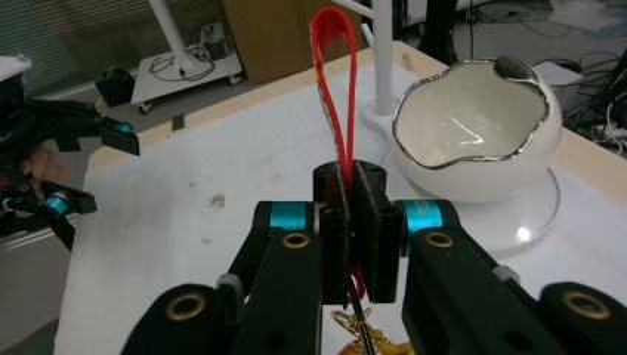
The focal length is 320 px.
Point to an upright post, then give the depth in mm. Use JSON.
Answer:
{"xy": [382, 59], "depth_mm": 365}

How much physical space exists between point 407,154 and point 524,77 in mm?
103

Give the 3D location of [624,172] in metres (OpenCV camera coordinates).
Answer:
(0.317, -0.005, 0.325)

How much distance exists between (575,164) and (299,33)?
167.4 centimetres

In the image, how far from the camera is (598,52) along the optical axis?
157.9cm

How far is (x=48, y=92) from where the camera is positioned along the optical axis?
7.486ft

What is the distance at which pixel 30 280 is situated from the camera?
1.157 m

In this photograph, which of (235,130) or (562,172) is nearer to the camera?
(562,172)

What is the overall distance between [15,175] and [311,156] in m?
0.282

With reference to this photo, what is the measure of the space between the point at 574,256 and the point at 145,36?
2651 millimetres

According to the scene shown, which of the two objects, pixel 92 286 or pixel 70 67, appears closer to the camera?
pixel 92 286

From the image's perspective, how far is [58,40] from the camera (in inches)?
83.24

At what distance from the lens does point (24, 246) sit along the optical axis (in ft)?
4.204

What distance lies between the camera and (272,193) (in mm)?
368

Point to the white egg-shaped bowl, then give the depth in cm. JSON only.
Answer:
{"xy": [473, 133], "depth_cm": 32.4}

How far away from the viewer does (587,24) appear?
68.41 inches

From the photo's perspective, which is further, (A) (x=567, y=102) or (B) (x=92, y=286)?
(A) (x=567, y=102)

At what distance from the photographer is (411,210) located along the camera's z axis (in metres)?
0.084

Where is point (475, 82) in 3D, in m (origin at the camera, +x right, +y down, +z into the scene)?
(0.153, -0.090, 0.302)
